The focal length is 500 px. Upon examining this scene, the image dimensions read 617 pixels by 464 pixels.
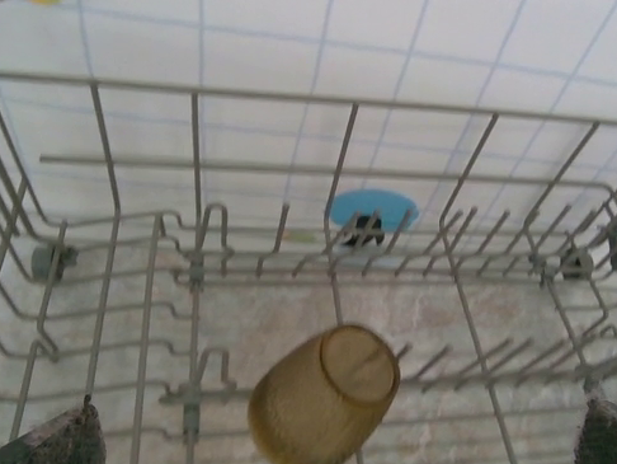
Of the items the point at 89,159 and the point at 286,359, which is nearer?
the point at 286,359

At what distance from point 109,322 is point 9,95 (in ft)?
0.60

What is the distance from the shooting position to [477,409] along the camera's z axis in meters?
0.39

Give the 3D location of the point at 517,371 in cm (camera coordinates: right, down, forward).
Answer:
(17.9, 12.0, 41.1)

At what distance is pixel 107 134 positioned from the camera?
1.330 feet

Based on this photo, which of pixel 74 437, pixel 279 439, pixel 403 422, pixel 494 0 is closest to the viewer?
pixel 74 437

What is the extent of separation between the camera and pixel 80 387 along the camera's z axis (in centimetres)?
35.8

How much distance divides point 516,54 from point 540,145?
0.09 meters

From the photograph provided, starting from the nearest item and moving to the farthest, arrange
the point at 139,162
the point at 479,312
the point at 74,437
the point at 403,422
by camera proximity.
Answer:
the point at 74,437
the point at 403,422
the point at 139,162
the point at 479,312

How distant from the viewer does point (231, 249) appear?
0.45m

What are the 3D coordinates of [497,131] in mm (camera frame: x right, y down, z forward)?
(154, -82, 403)

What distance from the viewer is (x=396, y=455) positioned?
0.35 meters

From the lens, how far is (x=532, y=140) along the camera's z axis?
40.9 cm

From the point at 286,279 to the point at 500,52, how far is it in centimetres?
24.8

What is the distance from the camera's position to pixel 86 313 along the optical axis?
15.48 inches

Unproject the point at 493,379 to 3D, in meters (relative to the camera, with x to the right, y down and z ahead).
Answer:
(0.155, 0.123, 0.402)

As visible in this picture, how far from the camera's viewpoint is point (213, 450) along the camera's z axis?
0.34 m

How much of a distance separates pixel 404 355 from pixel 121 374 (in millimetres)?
222

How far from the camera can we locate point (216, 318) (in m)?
0.41

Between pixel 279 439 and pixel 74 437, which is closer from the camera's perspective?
pixel 74 437

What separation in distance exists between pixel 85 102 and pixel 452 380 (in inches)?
14.13

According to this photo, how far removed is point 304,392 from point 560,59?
29.4cm

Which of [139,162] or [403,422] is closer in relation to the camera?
[403,422]
